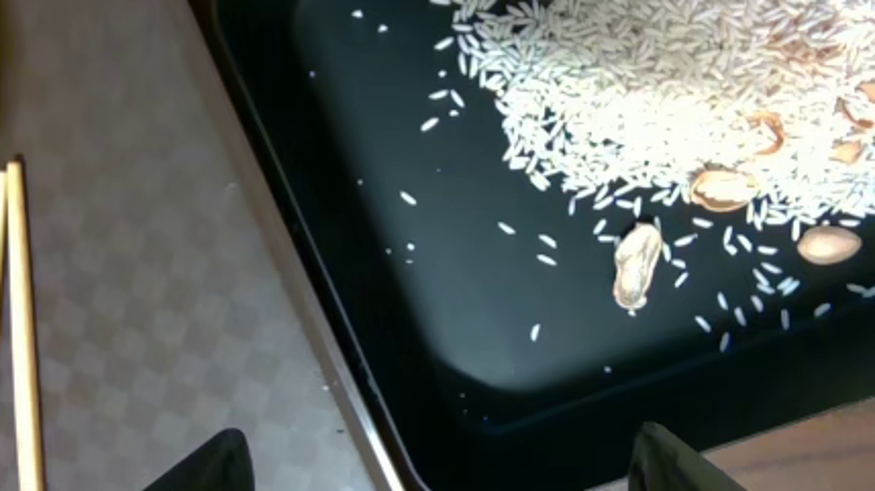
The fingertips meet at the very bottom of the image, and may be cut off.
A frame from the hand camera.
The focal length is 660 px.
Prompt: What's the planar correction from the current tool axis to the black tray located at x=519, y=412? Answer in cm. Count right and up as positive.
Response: (3, -8)

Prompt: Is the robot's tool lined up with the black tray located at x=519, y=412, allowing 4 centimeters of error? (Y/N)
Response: N

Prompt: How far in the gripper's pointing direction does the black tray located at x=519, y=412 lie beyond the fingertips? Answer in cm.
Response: 11

